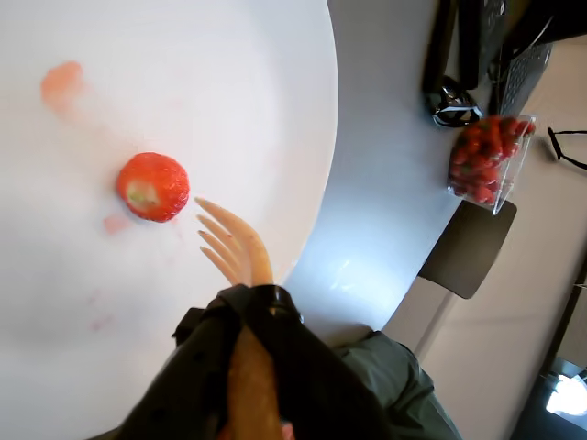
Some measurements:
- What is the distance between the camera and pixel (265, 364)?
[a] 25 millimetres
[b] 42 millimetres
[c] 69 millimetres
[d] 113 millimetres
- [d]
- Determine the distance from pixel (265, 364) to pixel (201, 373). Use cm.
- 1.6 centimetres
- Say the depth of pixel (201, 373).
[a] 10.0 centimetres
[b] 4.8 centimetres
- [a]
